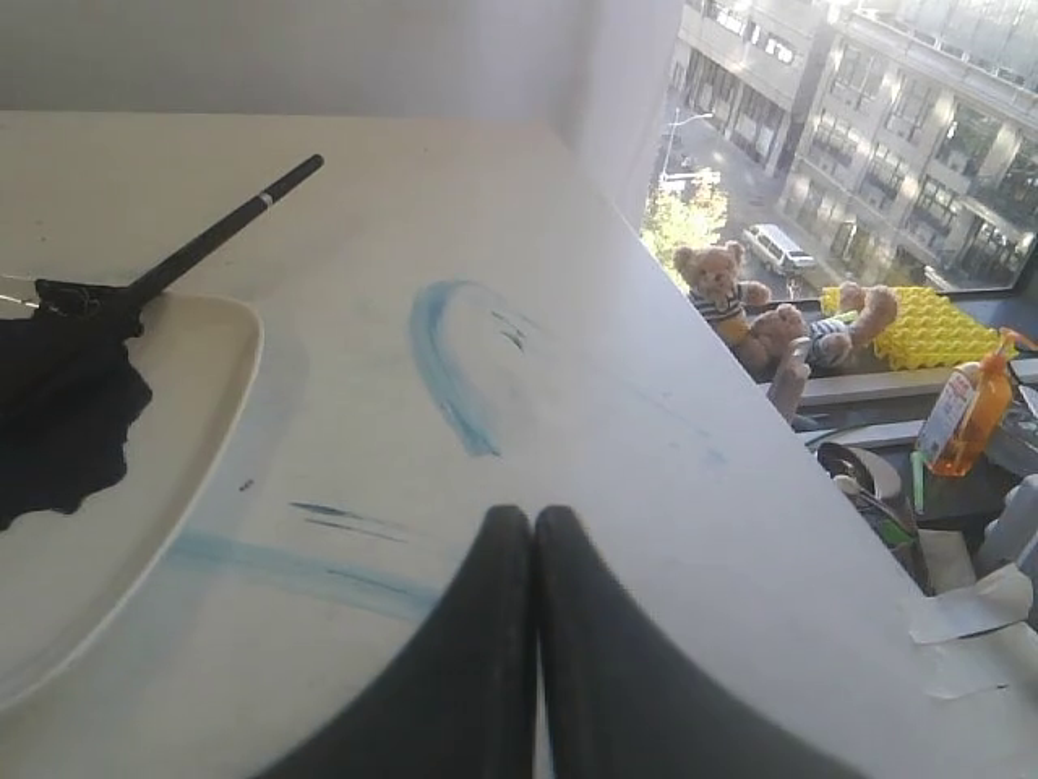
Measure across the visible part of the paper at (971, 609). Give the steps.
Actual size: about 1.8 cm
Opposite edges: (963, 587), (979, 632)
Size in the image = sqrt((979 - 963)^2 + (632 - 587)^2) = 48 px
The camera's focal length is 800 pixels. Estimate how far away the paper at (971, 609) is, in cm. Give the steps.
Depth = focal length * actual size / size in the image = 800 * 1.8 / 48 = 30.0 cm
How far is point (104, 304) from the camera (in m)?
0.40
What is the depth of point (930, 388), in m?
1.57
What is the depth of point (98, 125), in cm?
62.3
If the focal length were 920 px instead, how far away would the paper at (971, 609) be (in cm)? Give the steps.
Depth = focal length * actual size / size in the image = 920 * 1.8 / 48 = 34.5 cm
